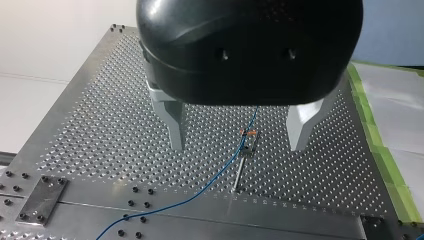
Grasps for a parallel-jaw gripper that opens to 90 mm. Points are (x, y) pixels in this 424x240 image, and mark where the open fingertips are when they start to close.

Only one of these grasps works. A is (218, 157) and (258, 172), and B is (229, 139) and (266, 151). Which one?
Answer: B

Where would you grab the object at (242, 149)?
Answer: [[232, 139], [264, 149]]

